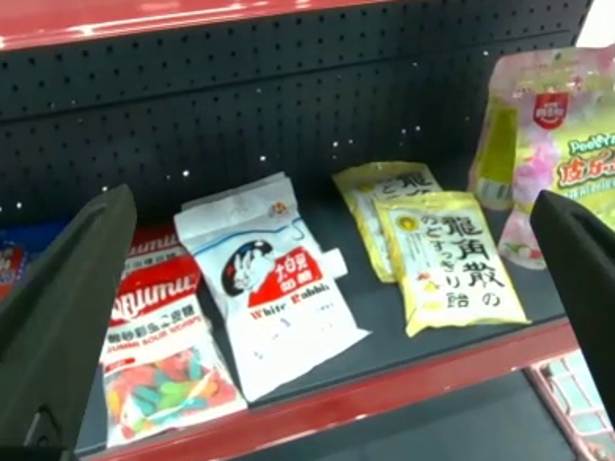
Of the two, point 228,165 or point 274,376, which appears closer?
point 274,376

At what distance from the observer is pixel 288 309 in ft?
1.733

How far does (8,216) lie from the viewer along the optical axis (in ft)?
1.953

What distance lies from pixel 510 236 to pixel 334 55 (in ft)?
0.956

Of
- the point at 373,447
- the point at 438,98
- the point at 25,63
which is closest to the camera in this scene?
the point at 25,63

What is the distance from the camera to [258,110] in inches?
23.97

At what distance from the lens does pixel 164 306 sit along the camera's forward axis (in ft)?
1.677

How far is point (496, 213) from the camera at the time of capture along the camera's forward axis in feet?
2.163

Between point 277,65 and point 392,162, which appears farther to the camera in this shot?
point 392,162

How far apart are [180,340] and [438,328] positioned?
26.7 cm

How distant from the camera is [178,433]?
0.476m

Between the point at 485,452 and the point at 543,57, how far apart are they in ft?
2.095

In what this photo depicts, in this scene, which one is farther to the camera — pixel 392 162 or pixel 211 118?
pixel 392 162

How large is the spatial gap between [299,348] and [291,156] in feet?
0.859

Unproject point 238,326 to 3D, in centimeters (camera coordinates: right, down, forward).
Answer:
(-6.9, 9.6, 51.8)

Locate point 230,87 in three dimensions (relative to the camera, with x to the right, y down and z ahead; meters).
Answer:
(-0.086, -0.160, 0.577)

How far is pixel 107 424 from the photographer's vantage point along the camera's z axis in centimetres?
47.1

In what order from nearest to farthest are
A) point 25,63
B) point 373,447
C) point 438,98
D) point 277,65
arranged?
point 25,63
point 277,65
point 438,98
point 373,447

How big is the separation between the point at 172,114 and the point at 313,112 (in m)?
0.170

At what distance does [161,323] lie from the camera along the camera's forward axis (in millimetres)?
504

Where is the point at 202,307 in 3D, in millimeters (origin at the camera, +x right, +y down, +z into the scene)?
(-111, 82, 547)

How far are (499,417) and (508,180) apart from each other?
48.2 cm

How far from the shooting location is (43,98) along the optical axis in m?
0.520
